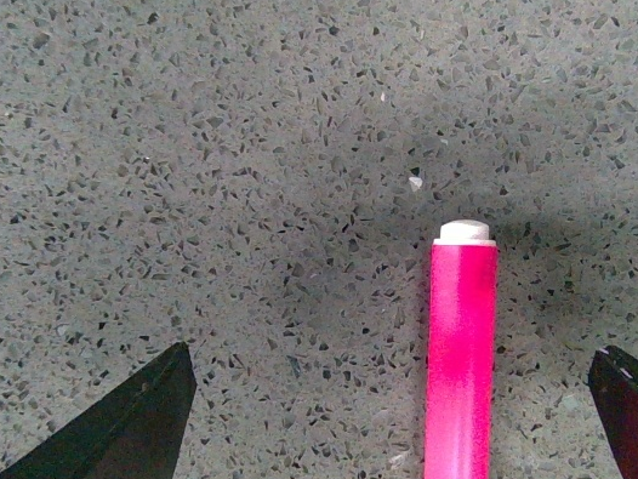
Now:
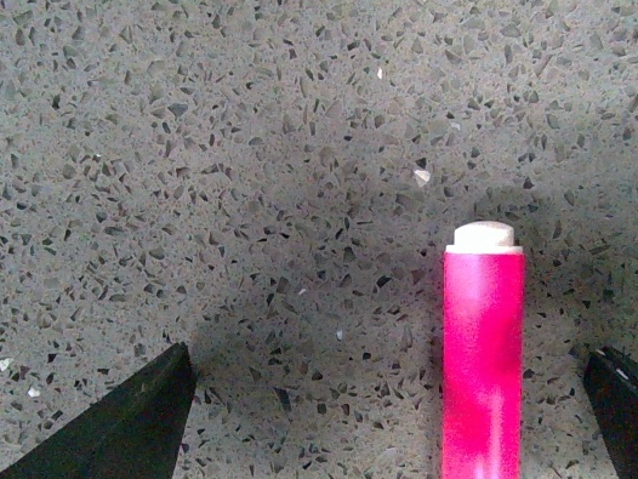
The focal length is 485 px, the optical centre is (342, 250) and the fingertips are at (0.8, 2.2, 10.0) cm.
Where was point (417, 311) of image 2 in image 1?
[408, 294]
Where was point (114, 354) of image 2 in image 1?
[154, 324]
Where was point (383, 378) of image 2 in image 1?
[379, 350]
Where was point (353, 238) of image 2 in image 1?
[357, 232]
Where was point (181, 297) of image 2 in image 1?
[212, 277]
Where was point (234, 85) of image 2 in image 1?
[262, 103]
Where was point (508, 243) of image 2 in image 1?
[484, 237]
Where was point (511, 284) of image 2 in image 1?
[485, 270]
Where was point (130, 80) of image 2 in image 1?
[176, 97]
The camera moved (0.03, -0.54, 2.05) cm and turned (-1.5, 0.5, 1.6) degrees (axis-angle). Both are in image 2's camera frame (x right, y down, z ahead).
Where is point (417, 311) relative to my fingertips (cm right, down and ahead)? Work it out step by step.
Same point in image 1: (408, 294)
Lens distortion: small
Without the rotation = (408, 294) rotated by (1.5, -0.5, -1.6) degrees = (405, 279)
Disparity in y = 279 - 311 = -32 px
Pixels from centre = 279 - 250 = 29 px
Depth = (focal length * move down - pixels from centre * move ahead) / disparity = (485 * (-0.54) - 29 * 2.05) / (-32) = (-261.9 - 59.45) / (-32) = -321.35 / (-32) = 10.0 cm
Right of the camera = (x - centre x) * depth / focal length = (417 - 342) * 10.0 / 485 = 1.5 cm
Down from the camera = (y - centre y) * depth / focal length = (311 - 250) * 10.0 / 485 = 1.3 cm
Offset = (right, down, depth) - fingertips = (1.5, 1.3, 10.0) - (0.8, 2.2, 10.0) = (0.7, -0.9, 0.0) cm
Would closing now pinch that exact spot? yes
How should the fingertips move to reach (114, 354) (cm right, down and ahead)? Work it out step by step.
Same point in image 1: (154, 324)
Lens distortion: small
Without the rotation = (154, 324) rotated by (1.5, -0.5, -1.6) degrees = (152, 317)
Disparity in x = 152 - 114 = 38 px
Pixels from centre = 152 - 342 = -190 px
Depth = (focal length * move right - pixels from centre * move ahead) / disparity = (485 * 0.03 - (-190) * 2.05) / 38 = (14.55 - (-389.5)) / 38 = 404.05 / 38 = 10.6 cm
Right of the camera = (x - centre x) * depth / focal length = (114 - 342) * 10.6 / 485 = -5.0 cm
Down from the camera = (y - centre y) * depth / focal length = (354 - 250) * 10.6 / 485 = 2.3 cm
Offset = (right, down, depth) - fingertips = (-5.0, 2.3, 10.6) - (0.8, 2.2, 10.0) = (-5.8, 0.1, 0.6) cm
Would closing now pinch that exact spot? no
